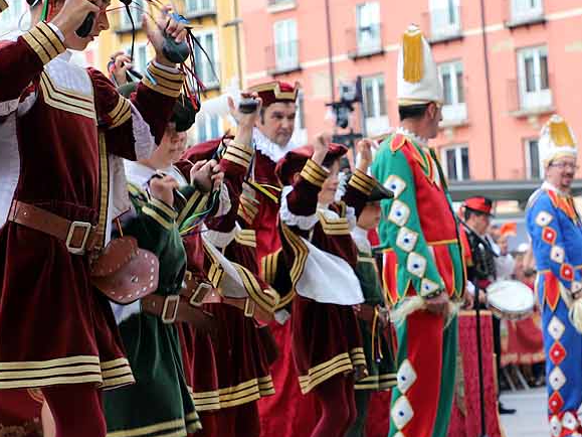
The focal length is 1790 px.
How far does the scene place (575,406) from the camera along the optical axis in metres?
13.9

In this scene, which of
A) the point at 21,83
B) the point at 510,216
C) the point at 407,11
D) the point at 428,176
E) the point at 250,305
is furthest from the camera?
the point at 407,11

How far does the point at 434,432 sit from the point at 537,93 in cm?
4599

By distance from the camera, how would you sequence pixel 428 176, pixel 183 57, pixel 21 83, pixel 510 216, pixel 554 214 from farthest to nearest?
pixel 510 216 > pixel 554 214 > pixel 428 176 > pixel 183 57 > pixel 21 83

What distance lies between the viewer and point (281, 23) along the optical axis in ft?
200

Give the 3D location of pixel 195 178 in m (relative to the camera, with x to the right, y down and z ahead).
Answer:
(-0.37, -0.15, 6.95)

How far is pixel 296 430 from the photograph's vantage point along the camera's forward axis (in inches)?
432

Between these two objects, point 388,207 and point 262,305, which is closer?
point 262,305

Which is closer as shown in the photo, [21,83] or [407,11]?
[21,83]

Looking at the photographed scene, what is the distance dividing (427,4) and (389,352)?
1924 inches

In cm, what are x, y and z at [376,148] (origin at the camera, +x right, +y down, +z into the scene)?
(48, -39, 1007)

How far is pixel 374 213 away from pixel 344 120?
0.93 meters

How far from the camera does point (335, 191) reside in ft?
27.6

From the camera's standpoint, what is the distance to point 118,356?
5.68 meters

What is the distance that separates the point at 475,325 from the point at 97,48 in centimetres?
4288

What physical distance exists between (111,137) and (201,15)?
57.2 m

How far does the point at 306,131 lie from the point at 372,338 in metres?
54.3

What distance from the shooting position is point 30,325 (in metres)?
5.44

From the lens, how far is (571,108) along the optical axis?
179ft

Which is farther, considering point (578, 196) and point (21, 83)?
point (578, 196)

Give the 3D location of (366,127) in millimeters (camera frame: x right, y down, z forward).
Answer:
(2428, -2926, 57467)

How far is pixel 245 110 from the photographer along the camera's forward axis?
7.75 metres

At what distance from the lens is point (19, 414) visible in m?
11.3
